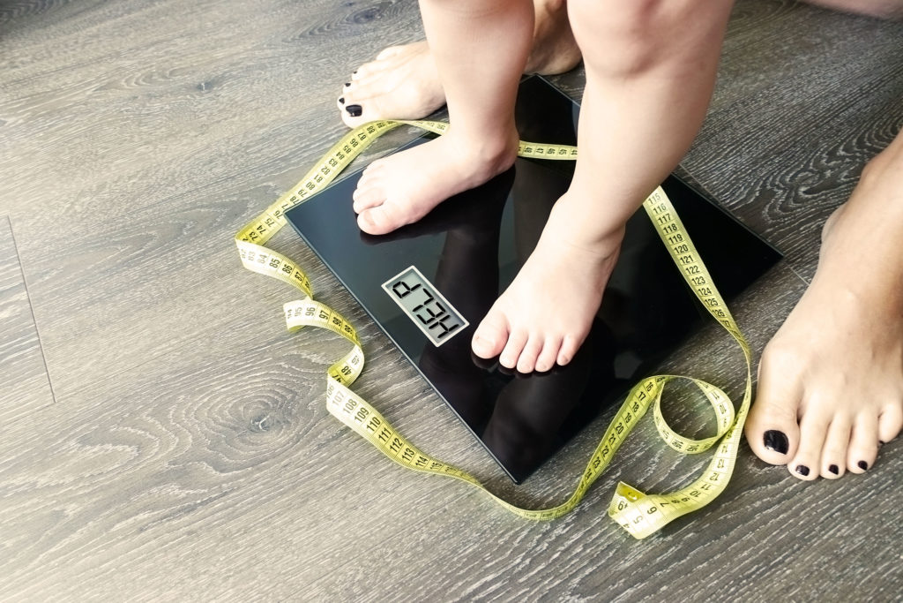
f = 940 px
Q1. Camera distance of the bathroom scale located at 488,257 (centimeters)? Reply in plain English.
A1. The depth of the bathroom scale located at 488,257 is 82.0 cm.

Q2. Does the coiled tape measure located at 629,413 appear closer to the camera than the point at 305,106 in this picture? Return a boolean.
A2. True

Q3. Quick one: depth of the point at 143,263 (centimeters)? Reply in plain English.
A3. Along the camera's viewing axis, the point at 143,263 is 86.2 cm out.

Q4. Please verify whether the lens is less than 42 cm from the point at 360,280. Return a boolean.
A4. False

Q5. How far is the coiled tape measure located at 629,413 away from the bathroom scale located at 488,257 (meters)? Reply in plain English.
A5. From the coiled tape measure located at 629,413 to the bathroom scale located at 488,257 it is 0.183 m.

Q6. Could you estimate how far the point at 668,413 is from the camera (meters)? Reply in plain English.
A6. In camera coordinates, the point at 668,413 has a depth of 0.759 m.

